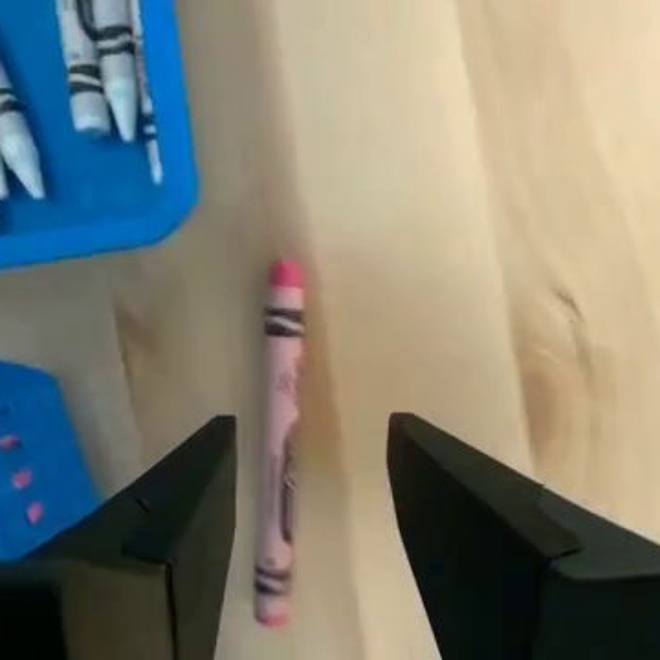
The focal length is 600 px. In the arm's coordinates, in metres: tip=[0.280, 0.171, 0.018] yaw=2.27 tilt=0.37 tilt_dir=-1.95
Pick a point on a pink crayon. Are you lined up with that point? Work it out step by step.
Pink crayon: pixel (281, 367)
Where the gripper would land: (332, 409)
Error right in the picture ≈ -0.011 m
Error up in the picture ≈ 0.010 m
Picture right, in the arm's axes = (cos(yaw), sin(yaw)) = (cos(2.27), sin(2.27)) = (-0.644, 0.765)
Picture up, in the arm's axes = (-sin(yaw), cos(yaw)) = (-0.765, -0.644)
Move = error right × picture right + error up × picture up = -0.011 × (-0.644, 0.765) + 0.010 × (-0.765, -0.644) = (-0.001, -0.015) m
New position = tip + move = (0.280, 0.171) + (-0.001, -0.015) = (0.279, 0.156) m
Distance to move = √((-0.001)² + (-0.015)²) = 0.015 m
Lined up (within 0.02 m)? 0.015 < 0.02, so yes
